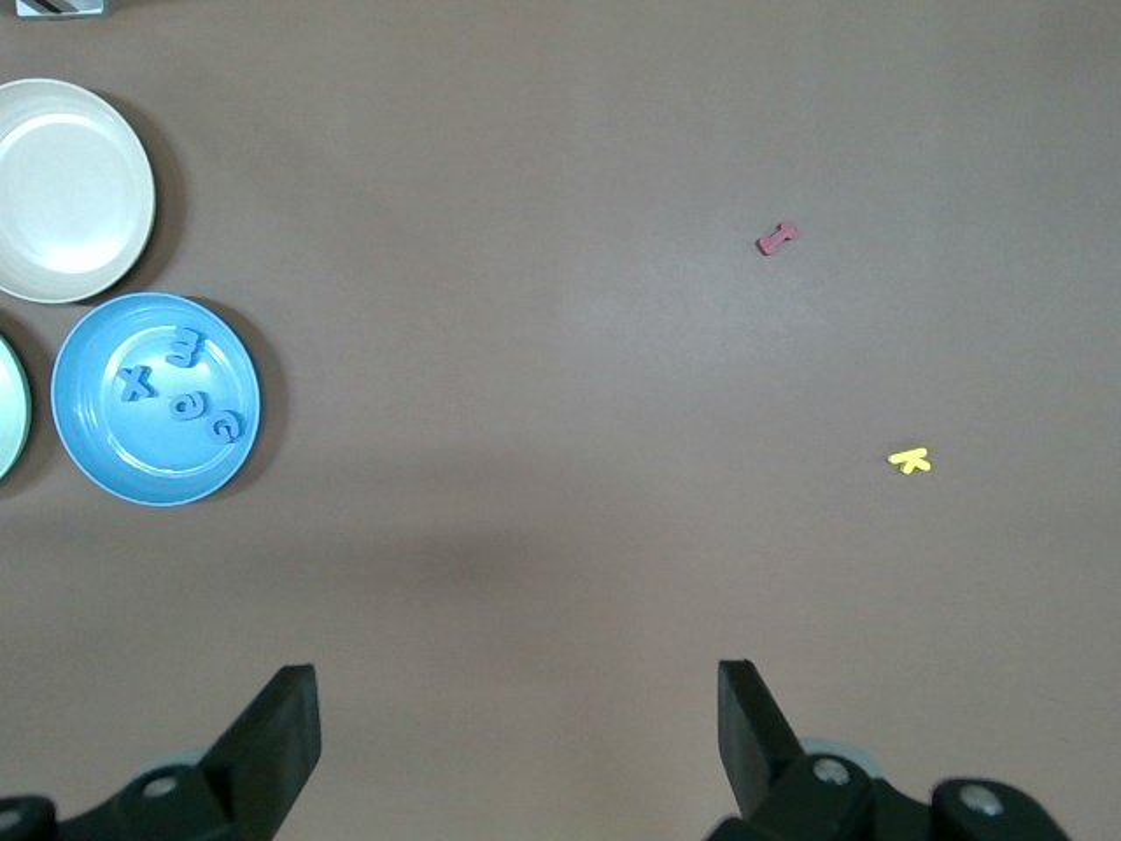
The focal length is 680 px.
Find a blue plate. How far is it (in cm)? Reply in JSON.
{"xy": [153, 386], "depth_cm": 64.4}
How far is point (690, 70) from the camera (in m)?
0.60
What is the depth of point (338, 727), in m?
0.67
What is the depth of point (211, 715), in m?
0.68
